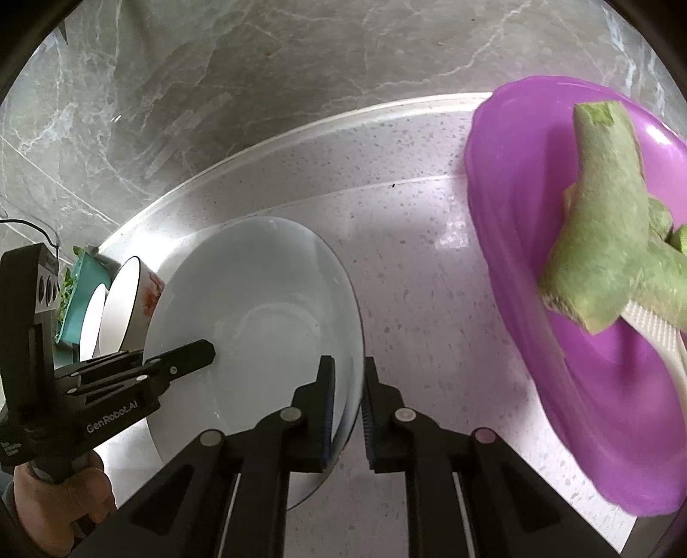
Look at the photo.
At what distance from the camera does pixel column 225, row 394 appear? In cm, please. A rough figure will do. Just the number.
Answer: 16
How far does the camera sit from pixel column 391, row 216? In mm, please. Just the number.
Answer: 192
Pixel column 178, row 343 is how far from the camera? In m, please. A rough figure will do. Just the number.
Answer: 0.16
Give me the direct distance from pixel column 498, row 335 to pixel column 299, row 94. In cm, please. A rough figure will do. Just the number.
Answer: 21
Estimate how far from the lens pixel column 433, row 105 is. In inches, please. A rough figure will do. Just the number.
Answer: 6
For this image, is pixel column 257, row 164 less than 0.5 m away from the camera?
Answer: Yes
